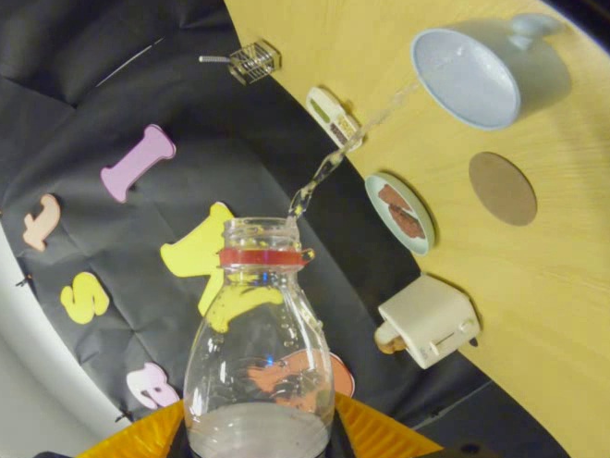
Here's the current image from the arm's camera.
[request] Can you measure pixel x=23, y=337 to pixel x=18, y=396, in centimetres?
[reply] 39.4 centimetres
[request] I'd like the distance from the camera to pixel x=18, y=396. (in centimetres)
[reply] 74.3 centimetres
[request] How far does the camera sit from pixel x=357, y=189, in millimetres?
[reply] 784 millimetres
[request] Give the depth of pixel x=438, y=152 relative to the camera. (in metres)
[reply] 0.352 metres
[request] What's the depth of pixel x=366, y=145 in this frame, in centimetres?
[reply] 59.3 centimetres
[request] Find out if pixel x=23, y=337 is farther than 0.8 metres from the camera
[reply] yes
